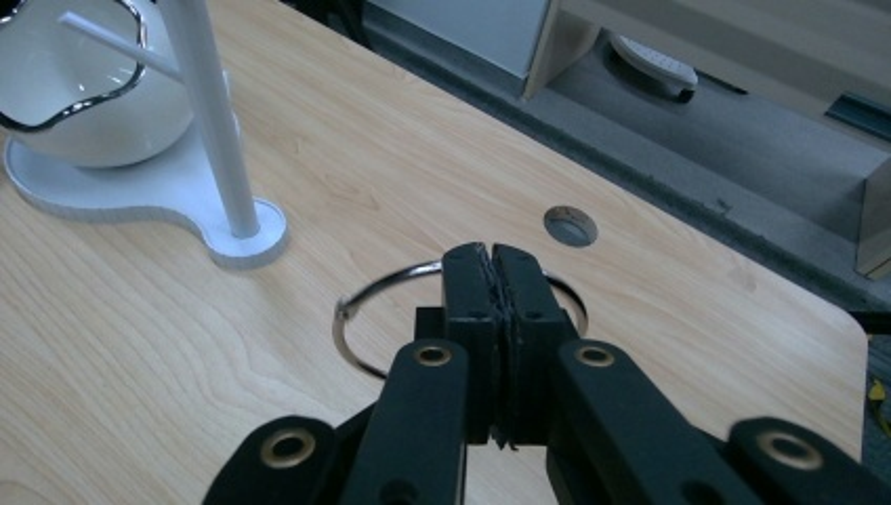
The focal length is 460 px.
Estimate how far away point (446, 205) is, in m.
0.403
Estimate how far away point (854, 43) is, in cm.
106.3
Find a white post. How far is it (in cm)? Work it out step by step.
Pixel: (211, 89)
Edges: (195, 121), (229, 110)
Apparent size = sqrt((229 - 195)**2 + (121 - 110)**2) = 36 px
Real size ~ 1.9 cm
Distance = focal length * real size / apparent size = 460 * 1.9 / 36 = 24.3 cm
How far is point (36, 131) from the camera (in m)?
0.291
